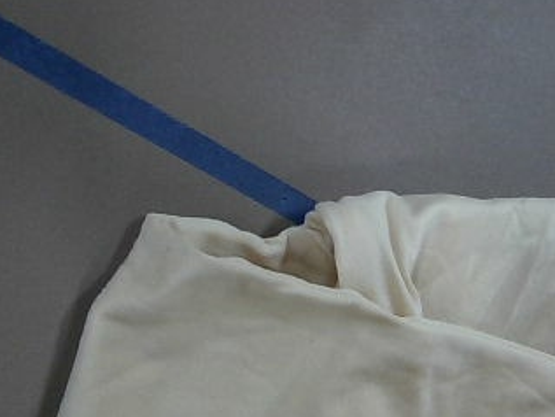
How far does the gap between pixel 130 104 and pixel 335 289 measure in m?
0.085

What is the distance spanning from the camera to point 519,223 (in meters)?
0.284

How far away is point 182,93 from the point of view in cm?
25.4

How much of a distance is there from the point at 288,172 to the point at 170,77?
49 millimetres

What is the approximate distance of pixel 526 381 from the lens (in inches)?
11.52

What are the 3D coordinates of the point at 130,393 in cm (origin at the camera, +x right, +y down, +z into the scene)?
(-4.1, 5.1, 23.6)

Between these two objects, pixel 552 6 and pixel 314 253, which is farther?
pixel 552 6

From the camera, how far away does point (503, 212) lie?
0.924 ft

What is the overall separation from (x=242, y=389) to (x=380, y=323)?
1.94 inches

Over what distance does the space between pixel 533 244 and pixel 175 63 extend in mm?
140

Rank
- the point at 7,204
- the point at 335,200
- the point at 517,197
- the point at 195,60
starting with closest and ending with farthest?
1. the point at 7,204
2. the point at 195,60
3. the point at 335,200
4. the point at 517,197

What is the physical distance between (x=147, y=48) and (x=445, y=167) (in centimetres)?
11.5

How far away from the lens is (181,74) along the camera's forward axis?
9.96 inches

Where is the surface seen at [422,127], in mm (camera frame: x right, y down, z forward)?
(52, -29, 289)

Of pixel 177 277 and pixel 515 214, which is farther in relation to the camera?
pixel 515 214

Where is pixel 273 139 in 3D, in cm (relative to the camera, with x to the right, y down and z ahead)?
(-0.1, -2.3, 26.6)

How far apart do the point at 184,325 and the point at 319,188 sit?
0.218 feet

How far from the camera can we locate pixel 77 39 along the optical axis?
0.241 meters

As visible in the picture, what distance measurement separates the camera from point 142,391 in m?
0.237

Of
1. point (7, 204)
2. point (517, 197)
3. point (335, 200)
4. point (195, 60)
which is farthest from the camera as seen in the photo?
point (517, 197)

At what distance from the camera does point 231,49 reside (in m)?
0.259

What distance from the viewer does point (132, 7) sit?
247 mm

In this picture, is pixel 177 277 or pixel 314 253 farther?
pixel 314 253
